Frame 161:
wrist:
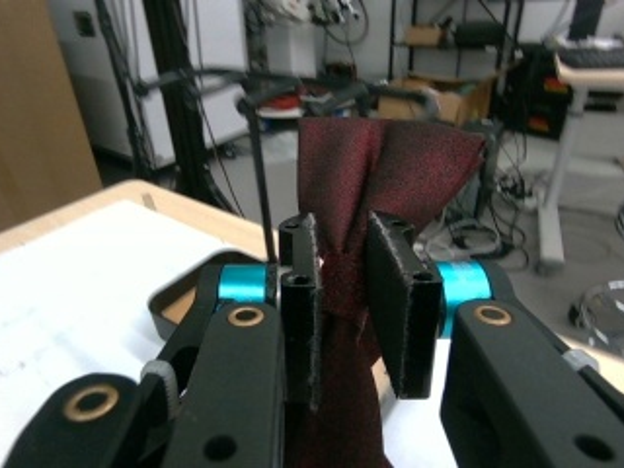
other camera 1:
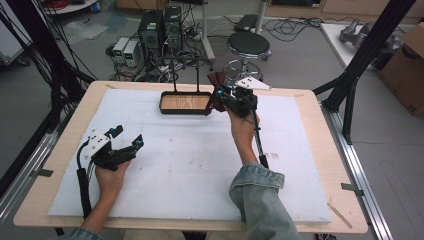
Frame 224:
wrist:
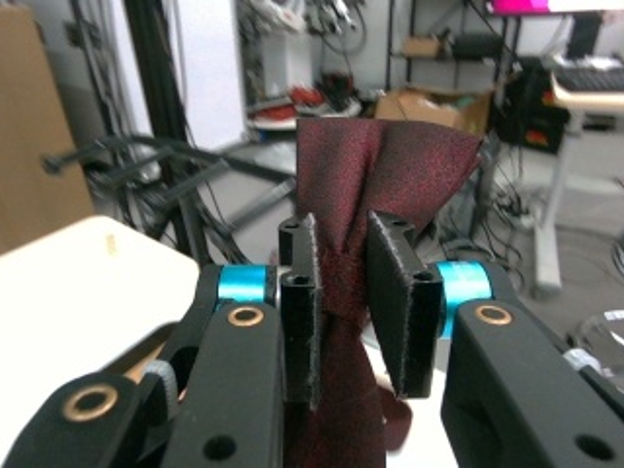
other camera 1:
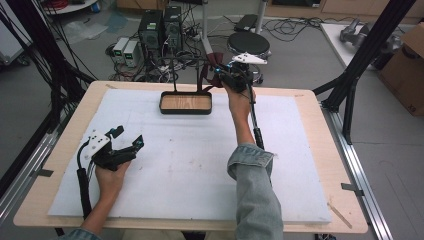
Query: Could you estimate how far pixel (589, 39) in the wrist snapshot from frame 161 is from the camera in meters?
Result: 1.34
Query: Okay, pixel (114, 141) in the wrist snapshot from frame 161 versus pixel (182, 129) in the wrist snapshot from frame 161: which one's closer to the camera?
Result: pixel (182, 129) in the wrist snapshot from frame 161
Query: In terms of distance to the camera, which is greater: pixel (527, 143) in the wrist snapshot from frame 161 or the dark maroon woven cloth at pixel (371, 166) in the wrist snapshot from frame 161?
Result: pixel (527, 143) in the wrist snapshot from frame 161
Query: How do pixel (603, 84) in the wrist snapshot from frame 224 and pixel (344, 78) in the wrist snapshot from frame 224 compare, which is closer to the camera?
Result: pixel (603, 84) in the wrist snapshot from frame 224
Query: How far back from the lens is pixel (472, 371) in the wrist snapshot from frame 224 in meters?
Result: 0.06
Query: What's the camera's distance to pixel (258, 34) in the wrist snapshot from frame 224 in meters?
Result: 2.90
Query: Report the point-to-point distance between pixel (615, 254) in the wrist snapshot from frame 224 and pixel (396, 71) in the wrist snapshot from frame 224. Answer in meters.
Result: 2.54
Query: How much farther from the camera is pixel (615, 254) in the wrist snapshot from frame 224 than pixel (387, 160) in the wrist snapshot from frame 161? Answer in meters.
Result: 0.77
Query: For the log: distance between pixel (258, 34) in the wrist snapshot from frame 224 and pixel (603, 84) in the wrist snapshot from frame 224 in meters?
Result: 2.37
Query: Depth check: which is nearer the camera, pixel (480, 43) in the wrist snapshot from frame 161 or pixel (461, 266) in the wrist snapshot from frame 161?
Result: pixel (461, 266) in the wrist snapshot from frame 161
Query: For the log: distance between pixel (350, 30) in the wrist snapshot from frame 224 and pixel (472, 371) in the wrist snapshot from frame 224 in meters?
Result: 3.35
